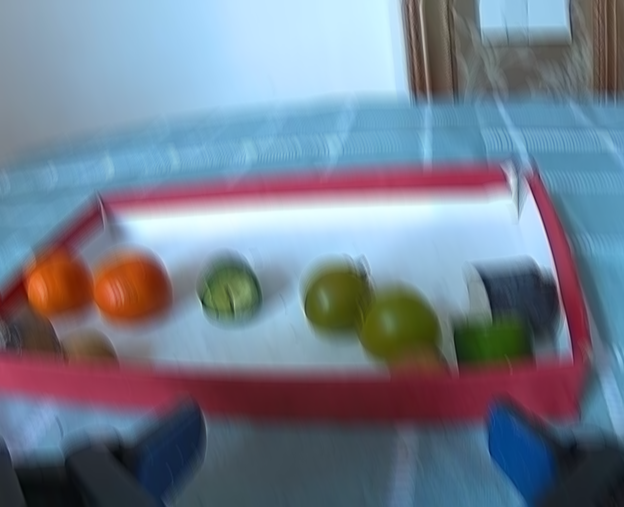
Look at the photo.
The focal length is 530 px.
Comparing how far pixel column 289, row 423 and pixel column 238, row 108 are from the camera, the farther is pixel column 238, row 108.
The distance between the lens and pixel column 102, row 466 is 3.1 inches.
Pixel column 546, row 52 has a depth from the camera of 32.6 inches.
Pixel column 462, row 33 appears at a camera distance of 31.9 inches.
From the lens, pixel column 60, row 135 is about 36.7 inches away.
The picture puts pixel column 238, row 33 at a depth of 34.4 inches.
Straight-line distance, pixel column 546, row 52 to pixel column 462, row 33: 6.4 inches.
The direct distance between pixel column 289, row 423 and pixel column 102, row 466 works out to 5.5 inches.
